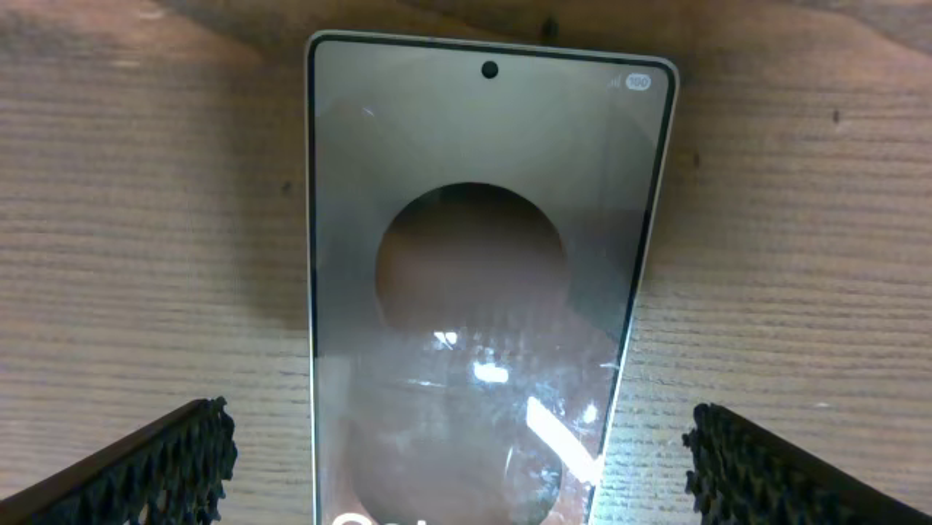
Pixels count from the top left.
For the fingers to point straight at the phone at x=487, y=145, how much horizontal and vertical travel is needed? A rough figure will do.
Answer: Lining the jaws up with the phone requires a translation of 0.00 m right and 0.05 m up.
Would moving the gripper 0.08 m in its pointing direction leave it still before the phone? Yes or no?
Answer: No.
